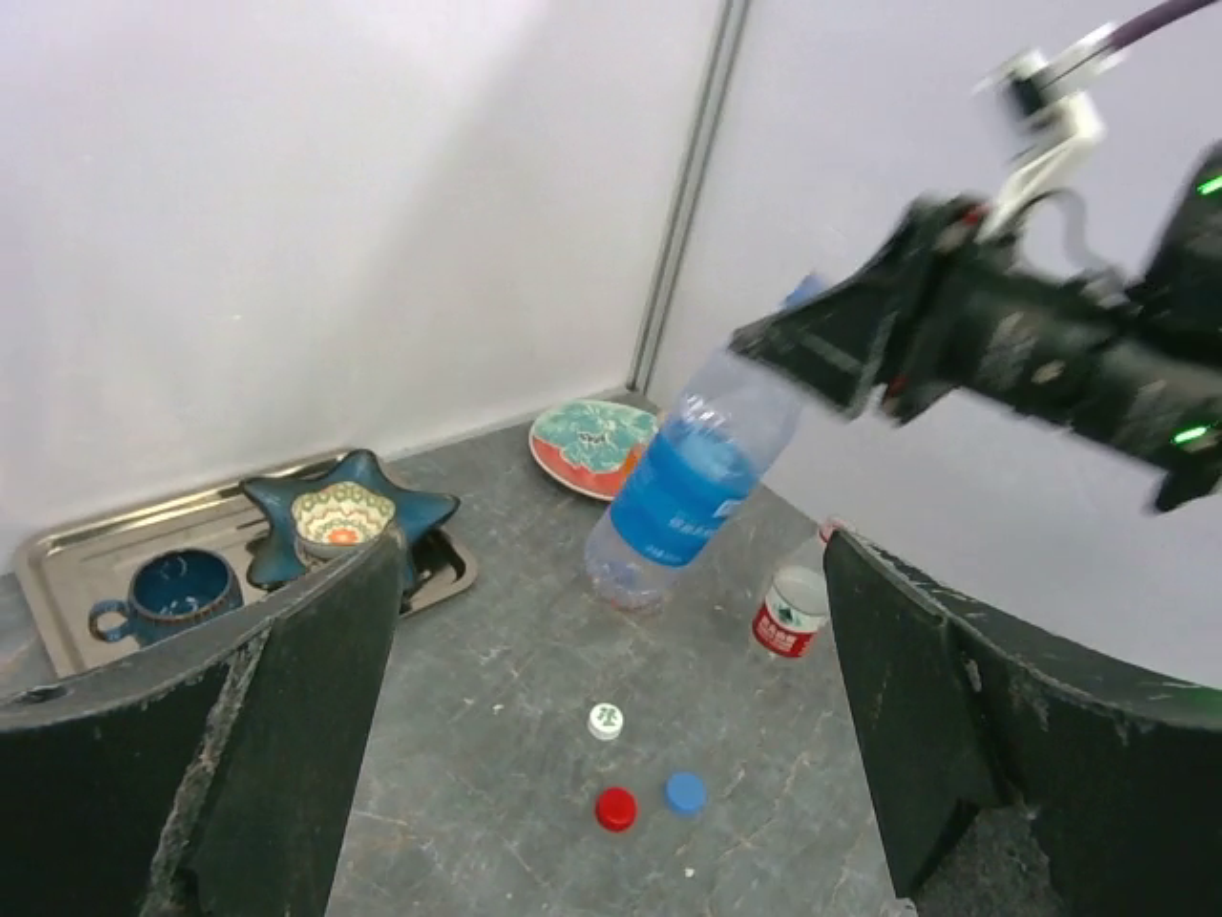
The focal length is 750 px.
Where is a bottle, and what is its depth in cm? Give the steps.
Location: (732, 421)
Endpoints: (645, 451), (730, 516)
Apparent size = sqrt((730 - 645)^2 + (516 - 451)^2) = 107 px
Actual size ≈ 6.0 cm
Depth = focal length * actual size / apparent size = 750 * 6.0 / 107 = 42.1 cm
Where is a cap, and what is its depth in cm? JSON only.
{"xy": [684, 788], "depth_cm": 61.5}
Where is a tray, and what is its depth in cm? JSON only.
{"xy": [79, 564], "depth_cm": 66.6}
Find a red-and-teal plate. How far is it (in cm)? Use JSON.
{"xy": [583, 440], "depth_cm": 98.8}
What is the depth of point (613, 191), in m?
0.946
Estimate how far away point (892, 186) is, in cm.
83.0
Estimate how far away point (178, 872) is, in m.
0.074
